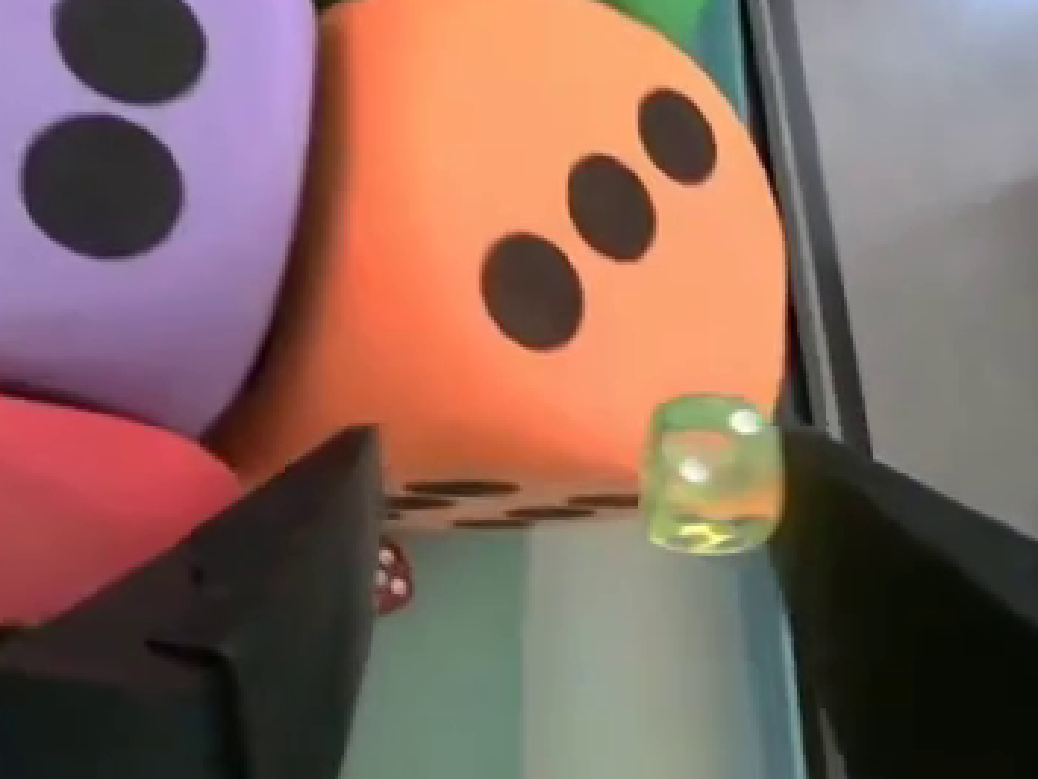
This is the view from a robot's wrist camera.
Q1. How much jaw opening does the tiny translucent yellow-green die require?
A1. 14mm.

